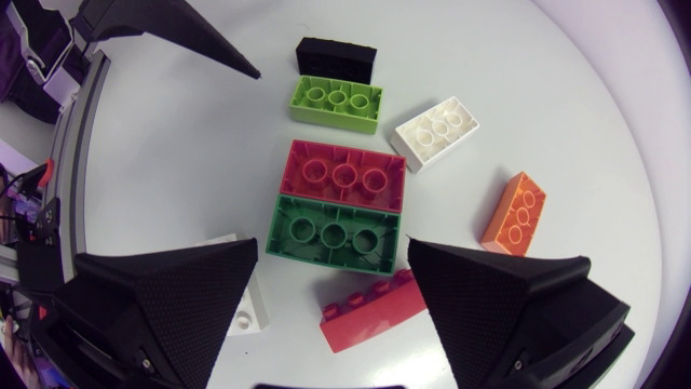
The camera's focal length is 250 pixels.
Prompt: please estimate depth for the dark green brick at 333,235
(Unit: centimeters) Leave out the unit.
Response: 12.2

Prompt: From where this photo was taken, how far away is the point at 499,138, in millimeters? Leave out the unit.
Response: 181

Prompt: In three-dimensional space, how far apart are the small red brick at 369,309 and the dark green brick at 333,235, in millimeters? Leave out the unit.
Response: 44

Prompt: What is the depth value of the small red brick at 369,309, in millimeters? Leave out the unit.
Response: 114

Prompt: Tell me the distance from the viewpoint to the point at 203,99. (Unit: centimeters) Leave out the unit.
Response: 19.9

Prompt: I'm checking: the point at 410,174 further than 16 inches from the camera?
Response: No.

